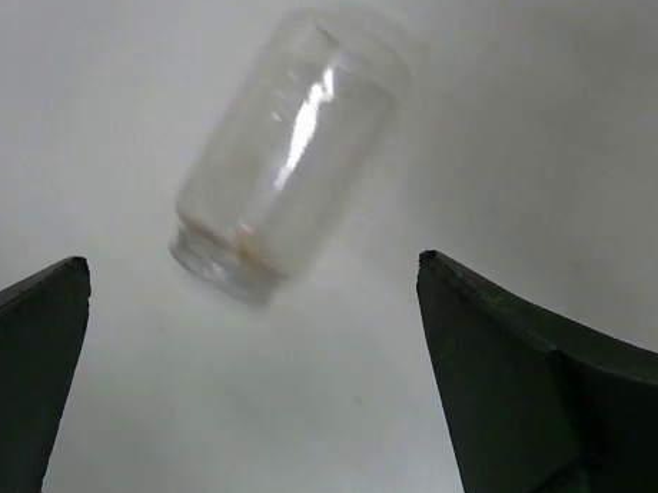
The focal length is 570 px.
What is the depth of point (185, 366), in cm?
29.9
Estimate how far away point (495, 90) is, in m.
0.274
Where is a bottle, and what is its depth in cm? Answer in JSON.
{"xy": [285, 153], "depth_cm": 27.3}
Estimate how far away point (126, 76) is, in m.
0.358
